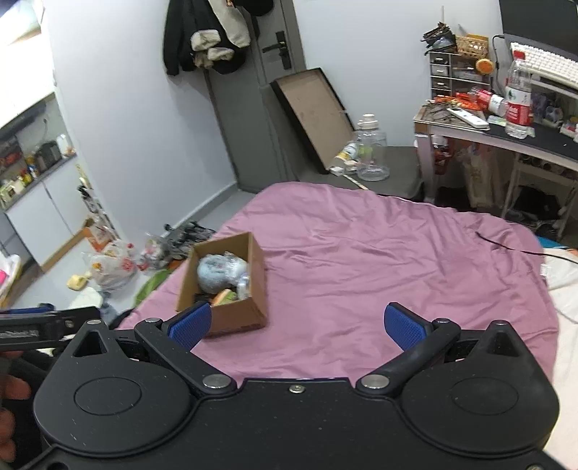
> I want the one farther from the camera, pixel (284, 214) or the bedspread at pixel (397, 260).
pixel (284, 214)
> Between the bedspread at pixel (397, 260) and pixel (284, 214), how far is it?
13.6 inches
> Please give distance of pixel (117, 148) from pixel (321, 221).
47.4 inches
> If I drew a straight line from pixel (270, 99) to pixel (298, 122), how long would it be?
5.2 inches
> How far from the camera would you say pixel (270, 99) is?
33.9 inches
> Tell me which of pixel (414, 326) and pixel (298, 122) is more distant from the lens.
pixel (298, 122)
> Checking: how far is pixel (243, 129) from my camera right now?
62.0 inches
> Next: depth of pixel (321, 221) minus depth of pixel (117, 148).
-18.1 inches
